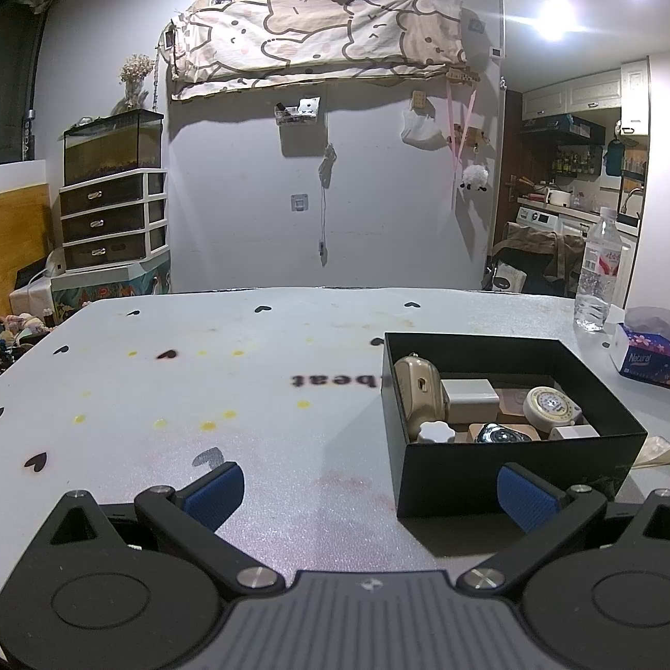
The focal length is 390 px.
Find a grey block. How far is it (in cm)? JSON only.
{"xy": [467, 400], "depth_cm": 34.8}
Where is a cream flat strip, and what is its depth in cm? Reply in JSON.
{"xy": [658, 451], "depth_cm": 30.7}
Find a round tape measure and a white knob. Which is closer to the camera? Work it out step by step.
Round tape measure: pixel (550, 407), depth ~ 33.2 cm
White knob: pixel (436, 432), depth ~ 29.0 cm
Compare the depths: 29.0 < 33.2
Answer: white knob
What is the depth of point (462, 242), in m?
1.26
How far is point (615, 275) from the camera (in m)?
0.56
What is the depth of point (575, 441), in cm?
23.3
